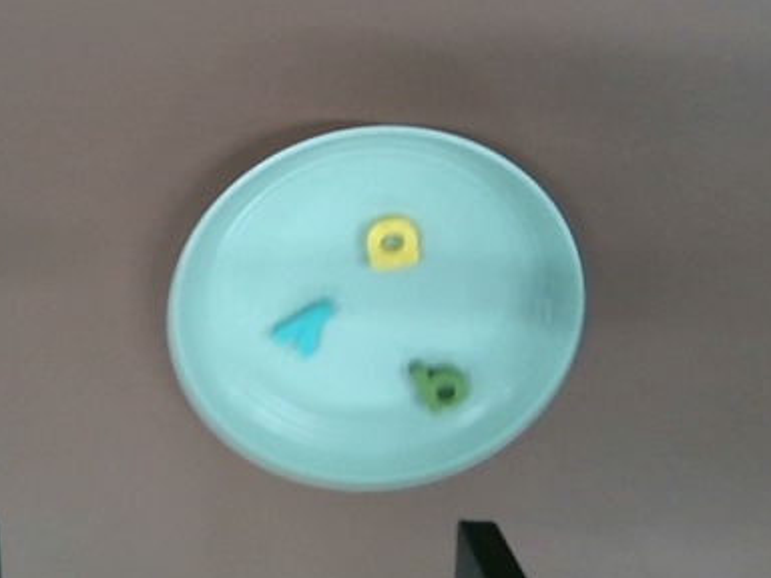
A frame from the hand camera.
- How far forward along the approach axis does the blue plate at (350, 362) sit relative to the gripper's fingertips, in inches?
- 10 inches
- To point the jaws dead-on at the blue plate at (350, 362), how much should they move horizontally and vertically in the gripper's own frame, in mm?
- right by 47 millimeters, then down by 25 millimeters
